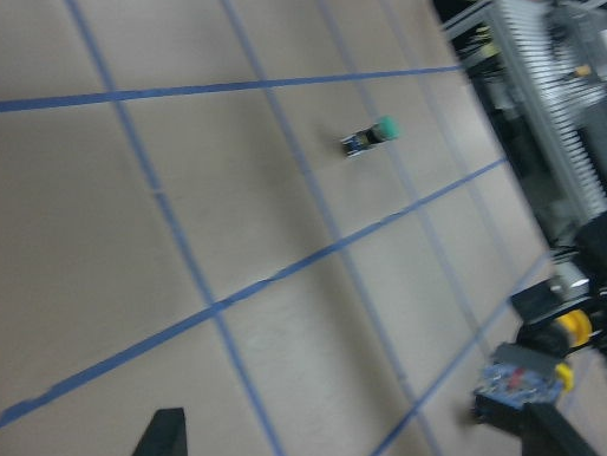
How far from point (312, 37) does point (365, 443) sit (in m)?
0.495

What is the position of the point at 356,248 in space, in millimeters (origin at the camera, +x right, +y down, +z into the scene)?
(62, 24, 645)

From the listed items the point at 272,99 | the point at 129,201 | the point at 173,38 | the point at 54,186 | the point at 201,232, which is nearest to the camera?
the point at 54,186

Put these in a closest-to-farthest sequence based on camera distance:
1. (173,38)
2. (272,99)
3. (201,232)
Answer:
(201,232) < (173,38) < (272,99)

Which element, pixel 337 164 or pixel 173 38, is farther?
pixel 337 164

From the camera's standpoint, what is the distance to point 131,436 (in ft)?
1.442

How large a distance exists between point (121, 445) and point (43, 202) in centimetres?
20.4

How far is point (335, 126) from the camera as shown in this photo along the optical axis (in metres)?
0.686

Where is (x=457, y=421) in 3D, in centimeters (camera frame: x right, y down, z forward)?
(18.8, 23.5, 66.9)

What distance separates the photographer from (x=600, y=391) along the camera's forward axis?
890 mm

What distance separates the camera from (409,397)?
0.631m

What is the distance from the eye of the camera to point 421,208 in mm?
741

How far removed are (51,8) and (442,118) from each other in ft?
1.849

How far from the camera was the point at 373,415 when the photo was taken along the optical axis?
59.3cm

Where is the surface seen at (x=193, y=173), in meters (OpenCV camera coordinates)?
(-0.109, -0.054, 0.539)

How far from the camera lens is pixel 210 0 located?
2.025 feet

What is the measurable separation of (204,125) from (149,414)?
282mm

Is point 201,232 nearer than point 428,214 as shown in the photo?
Yes

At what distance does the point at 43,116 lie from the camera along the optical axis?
0.466 metres

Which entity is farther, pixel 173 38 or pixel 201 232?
pixel 173 38

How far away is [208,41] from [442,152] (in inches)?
15.30

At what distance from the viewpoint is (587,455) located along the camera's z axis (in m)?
0.117

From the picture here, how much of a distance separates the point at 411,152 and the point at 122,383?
19.45 inches
